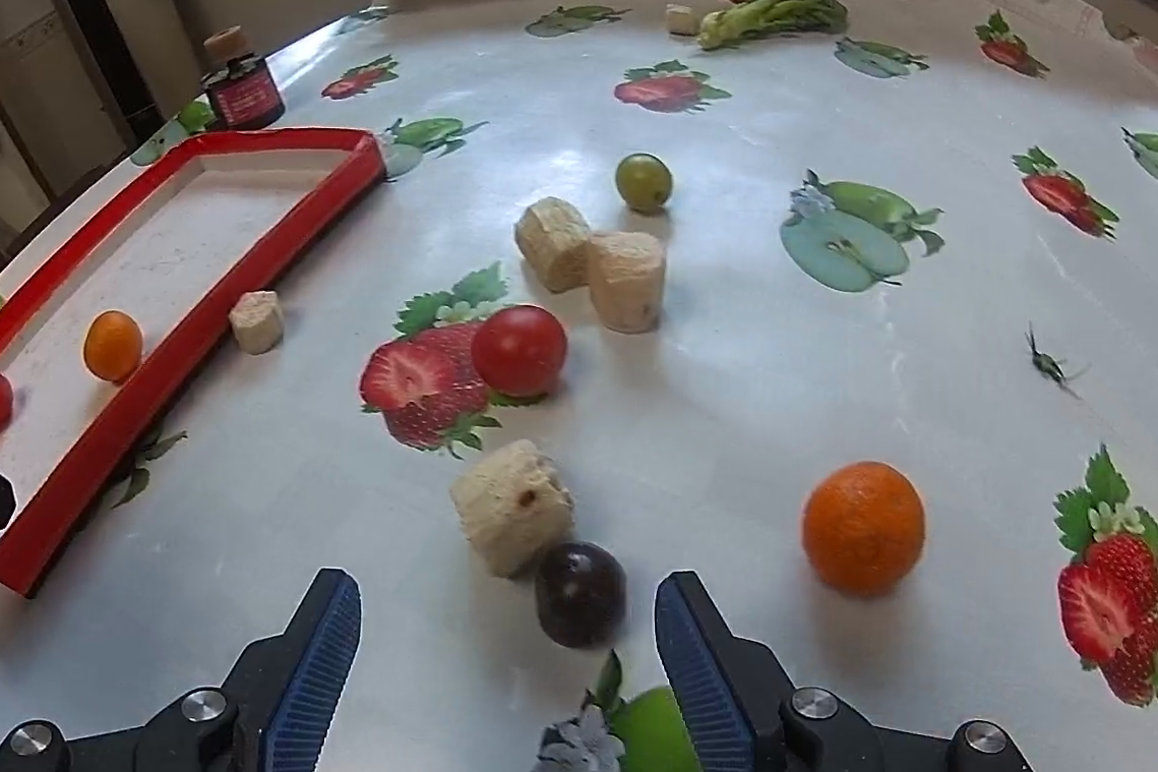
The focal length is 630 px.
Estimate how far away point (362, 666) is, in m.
0.171
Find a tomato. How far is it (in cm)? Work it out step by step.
Position in the image: (517, 351)
Edges: (501, 393), (536, 306)
Apparent size = √((536 − 501)² + (393 − 306)²) = 94 px
Real size ≈ 3.2 cm
Depth = focal length × real size / apparent size = 630 × 3.2 / 94 = 21.4 cm
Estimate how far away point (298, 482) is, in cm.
21.8
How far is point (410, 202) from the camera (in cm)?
31.7
